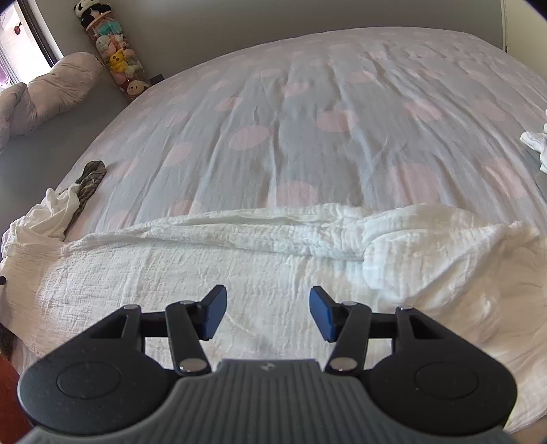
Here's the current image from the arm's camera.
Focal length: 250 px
Can you estimate how far the stuffed-toy column @ (116, 55) is from the bed sheet @ (308, 113)? Reply in plain English.
In the real scene, the bed sheet @ (308, 113) and the stuffed-toy column @ (116, 55) are separated by 201.7 cm, point to point.
What's farther from the viewpoint: the striped dark cloth @ (91, 178) or the stuffed-toy column @ (116, 55)? Reply in plain English.
Seen from the camera, of the striped dark cloth @ (91, 178) and the stuffed-toy column @ (116, 55) the further one is the stuffed-toy column.
What is the depth separation between the bed sheet @ (308, 113) and the surface at (128, 123), the farther of the two? Reply in plain English.
The distance from the camera to the surface at (128, 123) exceeds that to the bed sheet @ (308, 113) by 34.5 cm.
depth from camera for the long white crinkled garment @ (260, 270)
Reply in plain English.
The long white crinkled garment @ (260, 270) appears at a camera distance of 23.5 cm.
Between the surface at (417, 96) and the surface at (208, 254), what's closest to the camera? Reply in plain English.
The nearer to the camera, of the surface at (417, 96) and the surface at (208, 254), is the surface at (208, 254).
